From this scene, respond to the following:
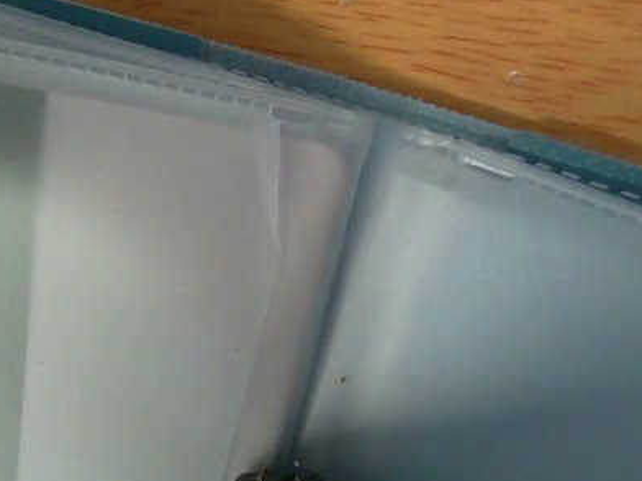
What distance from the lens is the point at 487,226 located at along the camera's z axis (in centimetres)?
7.5

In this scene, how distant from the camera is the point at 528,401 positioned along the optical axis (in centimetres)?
7.4

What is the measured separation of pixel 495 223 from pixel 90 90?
0.05m

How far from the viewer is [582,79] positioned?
2.86 inches

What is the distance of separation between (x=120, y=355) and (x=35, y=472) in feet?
0.07

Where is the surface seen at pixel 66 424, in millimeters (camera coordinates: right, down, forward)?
(-35, 25, 84)

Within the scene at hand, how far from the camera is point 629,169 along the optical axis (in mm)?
70

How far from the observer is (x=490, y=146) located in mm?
75

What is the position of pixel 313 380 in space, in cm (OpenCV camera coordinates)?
(-0.1, 1.9, 8.7)

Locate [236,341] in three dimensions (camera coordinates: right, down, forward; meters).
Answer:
(-0.011, 0.013, 0.083)

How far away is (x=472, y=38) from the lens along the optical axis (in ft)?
0.26

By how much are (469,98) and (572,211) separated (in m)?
0.02

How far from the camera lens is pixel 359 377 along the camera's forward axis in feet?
0.27

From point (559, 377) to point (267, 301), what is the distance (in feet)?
0.12

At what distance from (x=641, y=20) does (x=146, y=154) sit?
5.6 cm

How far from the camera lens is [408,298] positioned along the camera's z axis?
0.08 metres

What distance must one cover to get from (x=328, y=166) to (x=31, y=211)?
0.123 ft

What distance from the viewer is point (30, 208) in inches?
3.10
